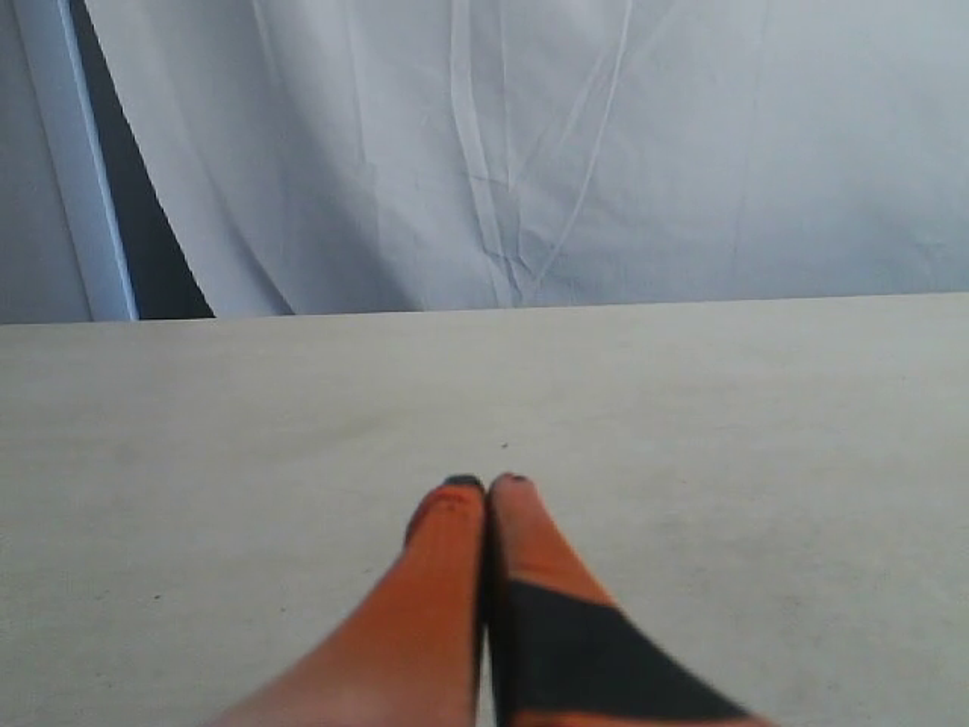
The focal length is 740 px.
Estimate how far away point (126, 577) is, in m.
0.396
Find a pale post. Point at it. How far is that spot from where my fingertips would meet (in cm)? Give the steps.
Where the fingertips would meet: at (493, 528), depth: about 12.0 cm
Pale post: at (84, 168), depth: about 78.1 cm
Forward = object depth - fingertip depth = 78.1 - 12.0 = 66.1 cm
Right of the fingertips: about -41.6 cm
Down from the fingertips: about -19.9 cm
Distance = sqrt(forward^2 + right^2 + down^2) = sqrt(66.1^2 + (-41.6)^2 + (-19.9)^2) = 80.6 cm
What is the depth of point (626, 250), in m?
0.834
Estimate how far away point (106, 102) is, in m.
0.756
